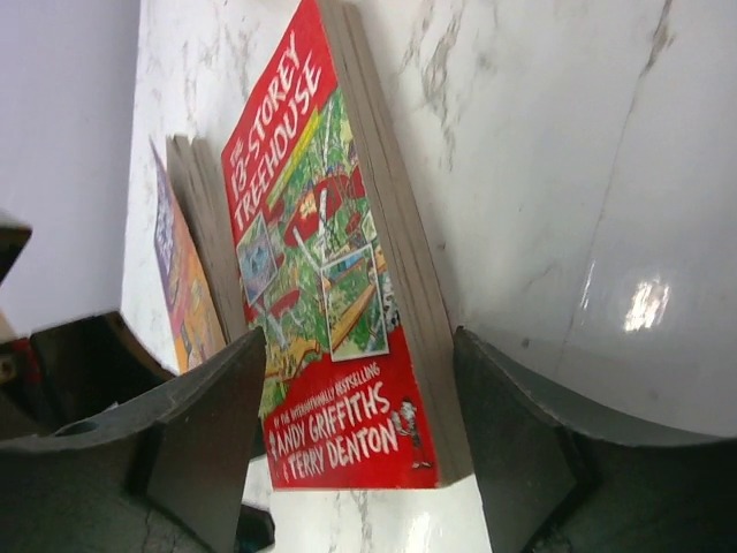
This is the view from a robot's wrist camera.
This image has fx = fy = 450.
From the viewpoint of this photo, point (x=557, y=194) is 13 cm away.
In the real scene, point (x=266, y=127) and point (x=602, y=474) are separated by 21 cm, point to point.
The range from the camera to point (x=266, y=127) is 22 cm.
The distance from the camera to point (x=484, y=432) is 12 cm.
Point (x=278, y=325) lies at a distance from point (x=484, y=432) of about 12 cm.
